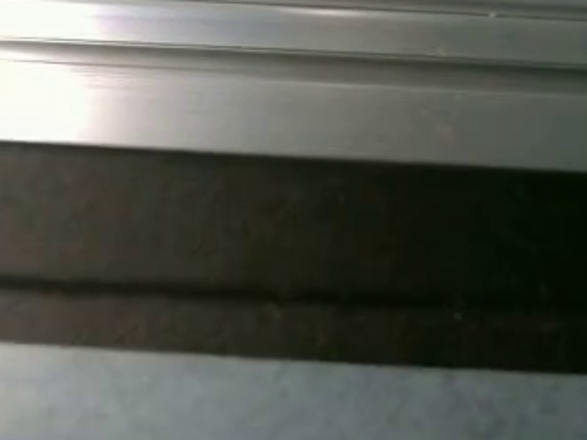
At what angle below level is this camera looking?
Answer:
About 85 degrees
